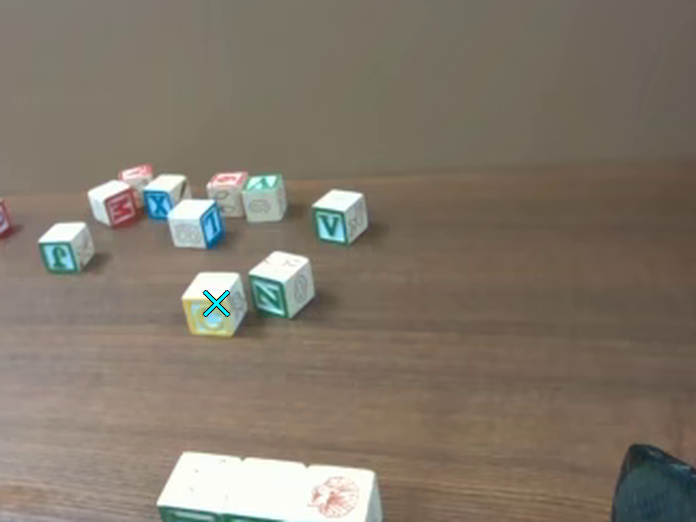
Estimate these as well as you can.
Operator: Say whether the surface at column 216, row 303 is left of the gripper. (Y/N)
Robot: Y
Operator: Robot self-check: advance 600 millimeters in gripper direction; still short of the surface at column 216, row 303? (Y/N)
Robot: N
